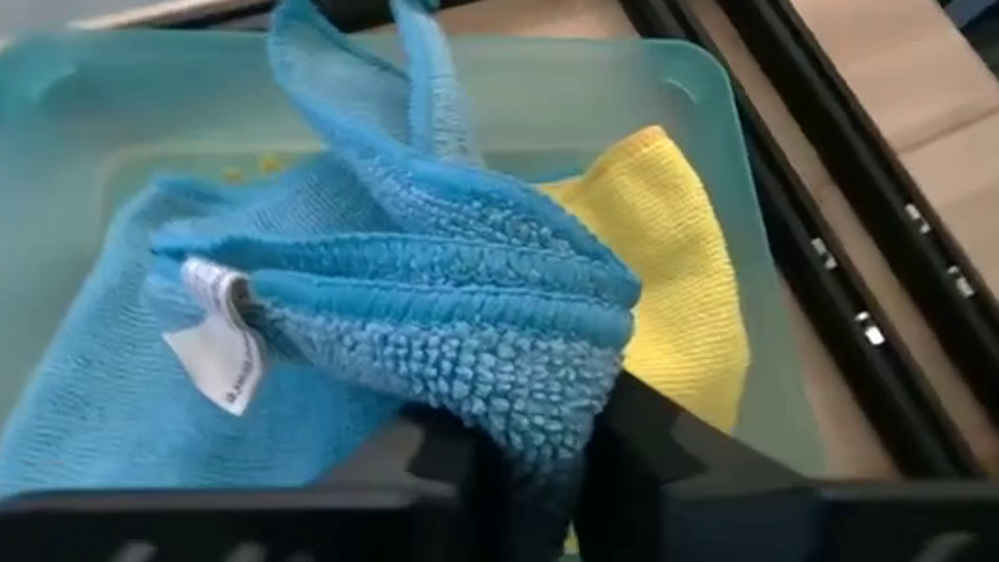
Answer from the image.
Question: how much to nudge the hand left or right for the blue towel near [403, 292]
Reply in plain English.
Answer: The left/right gap between the gripper fingers and the blue towel near [403, 292] measures 0.8 inches to the left.

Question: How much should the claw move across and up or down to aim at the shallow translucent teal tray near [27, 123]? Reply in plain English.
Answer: The alignment correction needed for the shallow translucent teal tray near [27, 123] in the end effector's frame is 7.5 inches to the left and 0.8 inches up.

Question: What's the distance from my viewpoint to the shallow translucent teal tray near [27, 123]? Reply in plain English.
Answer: The depth of the shallow translucent teal tray near [27, 123] is 9.6 inches.

